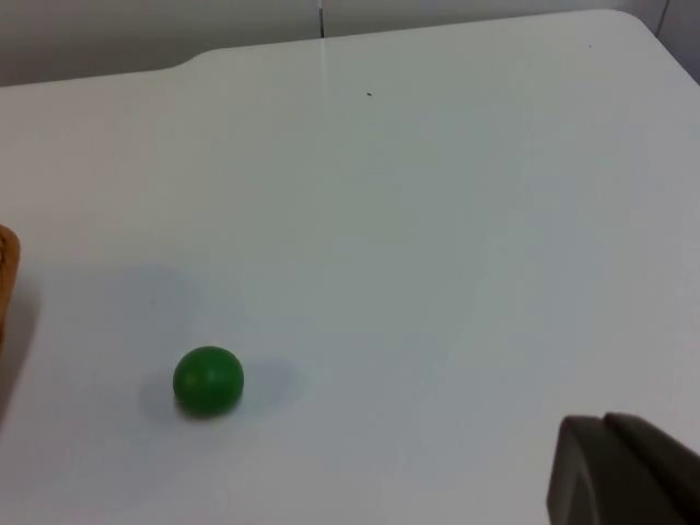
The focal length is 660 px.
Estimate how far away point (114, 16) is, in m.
0.74
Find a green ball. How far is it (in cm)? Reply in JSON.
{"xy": [208, 377], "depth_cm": 42.0}
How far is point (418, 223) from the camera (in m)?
0.56
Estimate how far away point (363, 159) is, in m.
0.61
